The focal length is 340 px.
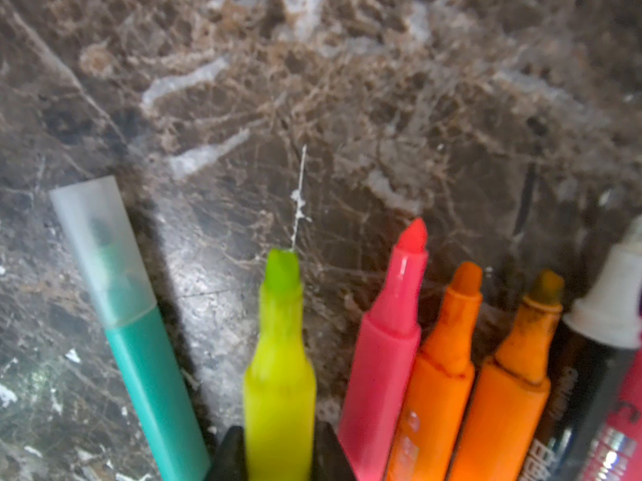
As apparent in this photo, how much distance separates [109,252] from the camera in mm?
84

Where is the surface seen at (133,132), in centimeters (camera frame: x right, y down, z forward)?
(-4.9, -2.6, 8.3)

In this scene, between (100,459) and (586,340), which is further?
(100,459)

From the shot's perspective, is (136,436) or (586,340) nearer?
(586,340)

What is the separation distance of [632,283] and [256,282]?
88 millimetres

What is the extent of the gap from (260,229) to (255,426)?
4.5 cm

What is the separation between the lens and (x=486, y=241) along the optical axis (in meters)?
0.094

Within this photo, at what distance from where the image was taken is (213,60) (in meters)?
0.079

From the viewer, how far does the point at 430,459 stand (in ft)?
0.316

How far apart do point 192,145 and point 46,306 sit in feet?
0.228

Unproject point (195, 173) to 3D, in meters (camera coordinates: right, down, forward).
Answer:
(-0.033, -0.017, 0.086)

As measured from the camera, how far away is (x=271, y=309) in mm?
70

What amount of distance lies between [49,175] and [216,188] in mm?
48

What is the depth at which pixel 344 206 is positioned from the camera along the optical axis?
0.295 ft

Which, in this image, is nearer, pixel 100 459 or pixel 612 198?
pixel 612 198

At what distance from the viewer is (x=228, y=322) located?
0.098 m

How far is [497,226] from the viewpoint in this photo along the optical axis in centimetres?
9.3

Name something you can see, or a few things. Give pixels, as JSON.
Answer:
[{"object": "yellow pen", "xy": [278, 363]}]
